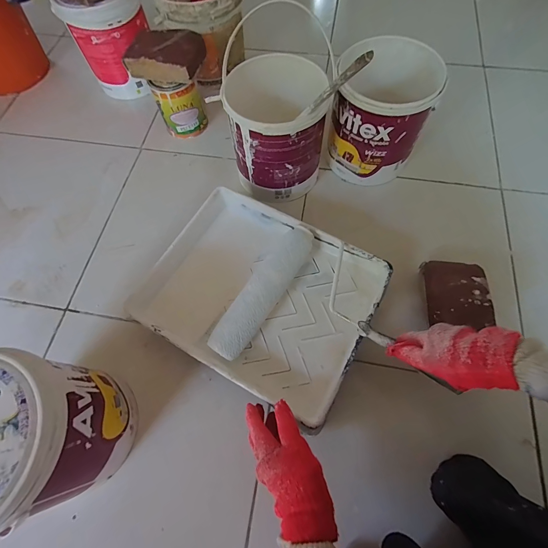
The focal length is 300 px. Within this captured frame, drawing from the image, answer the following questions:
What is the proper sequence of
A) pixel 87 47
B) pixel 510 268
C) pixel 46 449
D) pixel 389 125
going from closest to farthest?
pixel 46 449 → pixel 389 125 → pixel 510 268 → pixel 87 47

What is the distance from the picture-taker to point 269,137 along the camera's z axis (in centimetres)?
48.6

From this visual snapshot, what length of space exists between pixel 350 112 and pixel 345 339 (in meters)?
0.384

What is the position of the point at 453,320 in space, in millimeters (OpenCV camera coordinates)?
(285, 74, 484)

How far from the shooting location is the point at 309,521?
0.302 meters

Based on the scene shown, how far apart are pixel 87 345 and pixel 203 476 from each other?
0.960ft

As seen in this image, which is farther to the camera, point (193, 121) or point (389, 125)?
point (193, 121)

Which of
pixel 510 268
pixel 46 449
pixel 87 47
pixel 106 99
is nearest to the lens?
pixel 46 449

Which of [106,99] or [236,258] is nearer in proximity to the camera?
[236,258]

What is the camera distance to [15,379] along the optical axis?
0.314m

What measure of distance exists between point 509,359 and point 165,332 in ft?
1.435

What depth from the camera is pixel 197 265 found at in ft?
1.806

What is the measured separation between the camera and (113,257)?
0.610m

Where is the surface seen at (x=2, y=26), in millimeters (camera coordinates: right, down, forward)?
(-619, -563, 693)

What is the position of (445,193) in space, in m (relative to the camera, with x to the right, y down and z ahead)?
(0.369, -0.175, 0.656)

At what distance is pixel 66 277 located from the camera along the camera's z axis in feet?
1.932

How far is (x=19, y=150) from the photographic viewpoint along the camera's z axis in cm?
72.7

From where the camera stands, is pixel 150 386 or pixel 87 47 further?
pixel 87 47

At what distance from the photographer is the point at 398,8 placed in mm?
911

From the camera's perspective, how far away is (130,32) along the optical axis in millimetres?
672

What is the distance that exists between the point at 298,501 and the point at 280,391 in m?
0.155

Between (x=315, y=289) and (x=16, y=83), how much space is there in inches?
37.40

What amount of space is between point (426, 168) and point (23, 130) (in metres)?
0.972
